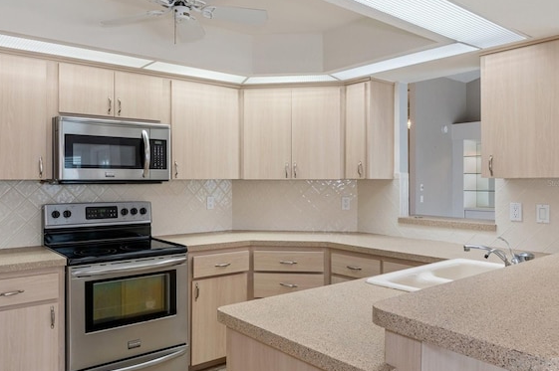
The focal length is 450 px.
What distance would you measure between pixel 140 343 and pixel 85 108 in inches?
61.7

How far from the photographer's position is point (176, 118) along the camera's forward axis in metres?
3.38

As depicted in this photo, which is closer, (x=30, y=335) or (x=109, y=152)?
(x=30, y=335)

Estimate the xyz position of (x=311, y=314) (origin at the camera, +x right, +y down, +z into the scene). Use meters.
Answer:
(0.10, 0.43, 1.50)

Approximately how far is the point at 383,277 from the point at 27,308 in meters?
1.94

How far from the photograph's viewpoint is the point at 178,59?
121 inches

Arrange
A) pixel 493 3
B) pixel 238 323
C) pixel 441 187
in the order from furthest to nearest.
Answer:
pixel 441 187 > pixel 493 3 > pixel 238 323

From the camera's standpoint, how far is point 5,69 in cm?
265

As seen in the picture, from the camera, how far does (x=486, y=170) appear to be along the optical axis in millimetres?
2846

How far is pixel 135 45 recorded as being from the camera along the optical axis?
2894 millimetres

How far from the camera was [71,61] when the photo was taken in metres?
2.89

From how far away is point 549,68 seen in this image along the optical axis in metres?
2.57

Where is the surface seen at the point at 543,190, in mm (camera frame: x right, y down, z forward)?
(1629, 30, 2851)

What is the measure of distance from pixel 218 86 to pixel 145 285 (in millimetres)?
1672

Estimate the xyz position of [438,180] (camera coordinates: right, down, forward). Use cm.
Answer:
(230, -7, 663)

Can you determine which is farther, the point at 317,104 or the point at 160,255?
the point at 317,104

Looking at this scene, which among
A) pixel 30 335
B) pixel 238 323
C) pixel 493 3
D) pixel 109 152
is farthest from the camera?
pixel 109 152

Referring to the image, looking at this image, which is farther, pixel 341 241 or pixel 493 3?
pixel 341 241

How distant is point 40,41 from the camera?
2.60m

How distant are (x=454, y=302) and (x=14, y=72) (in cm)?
275

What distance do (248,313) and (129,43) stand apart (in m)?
2.10

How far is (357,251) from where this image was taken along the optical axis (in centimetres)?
319

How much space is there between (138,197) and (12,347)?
4.45ft
